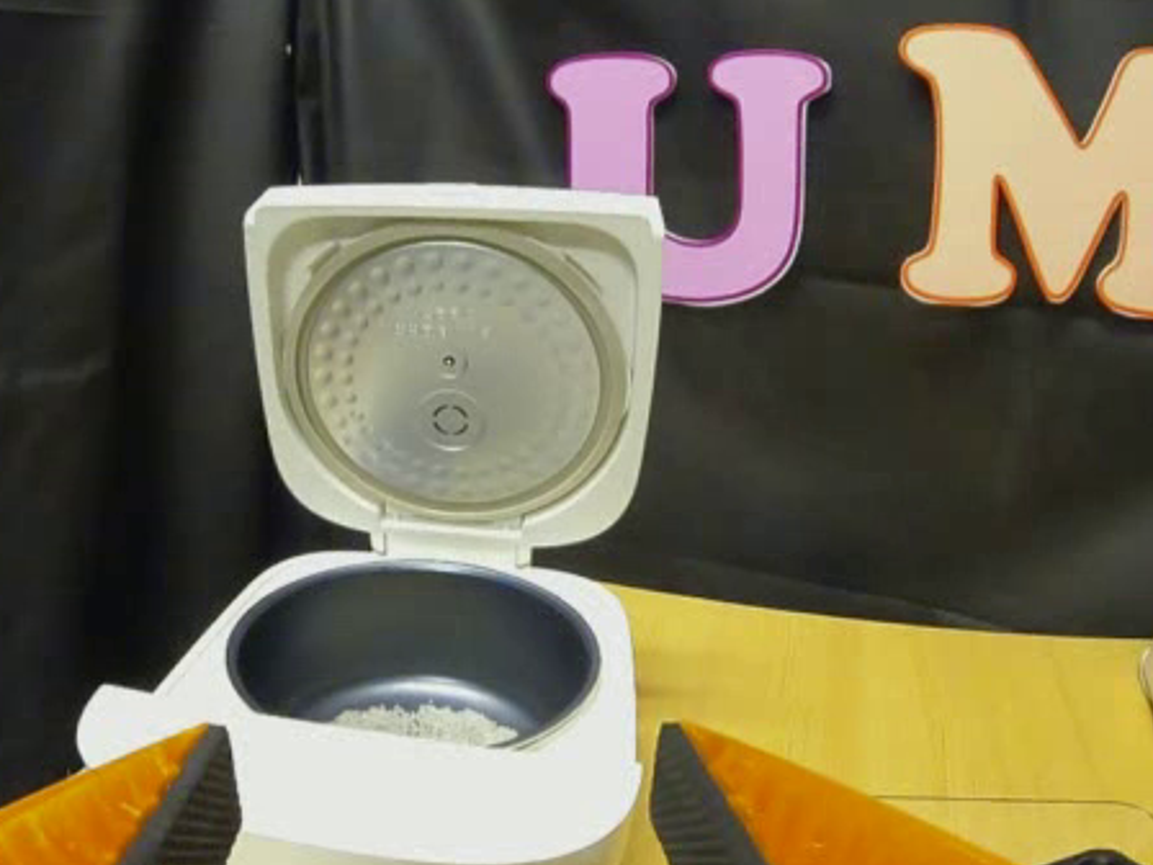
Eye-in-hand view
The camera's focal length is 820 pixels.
Operator: how wide the lid at (x=449, y=299) is? A rough figure will do.
Robot: 23 centimeters
Operator: Along the viewing direction, how far away is the lid at (x=449, y=299)? A rough figure will do.
Robot: 45 centimeters
